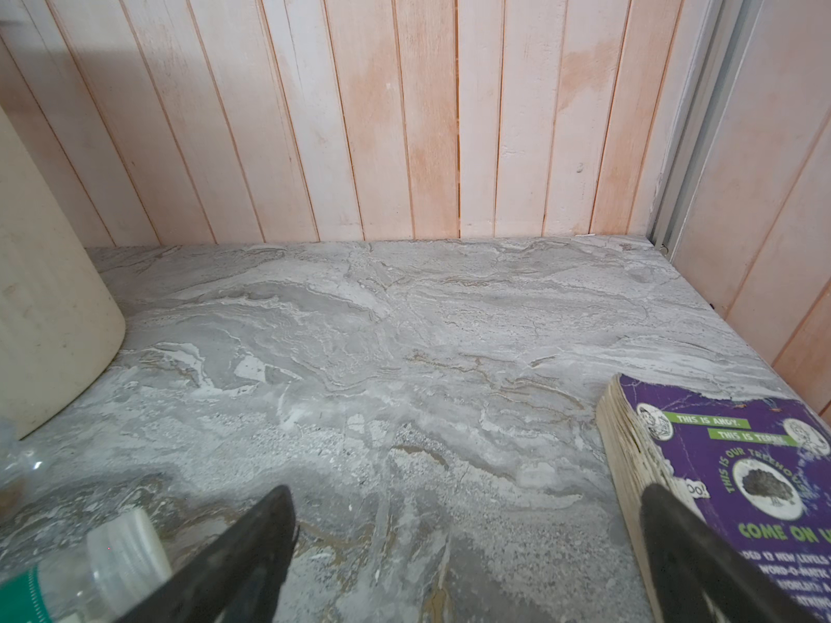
Left or right: which way does the bottle at (x=104, y=587) travel to reach the purple book at (x=772, y=483) in this shot?

Right.

In image coordinates, must the bottle at (x=104, y=587) move up or down to reach the purple book at (x=772, y=483)?

Up.

